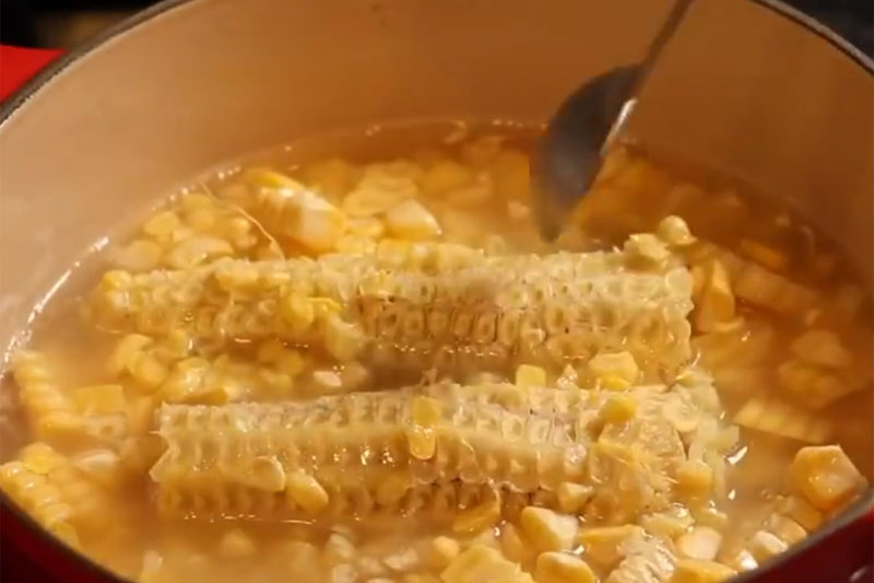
How much jaw opening does the yellow corn kernel at pixel (826, 477) require (m)? Format: JSON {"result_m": 0.016}
What is the maximum extent of the stripped corn cob at pixel (420, 306) (m)? Format: JSON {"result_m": 0.155}
Exceeds 0.043 meters in width: the stripped corn cob at pixel (420, 306)? Format: JSON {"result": false}
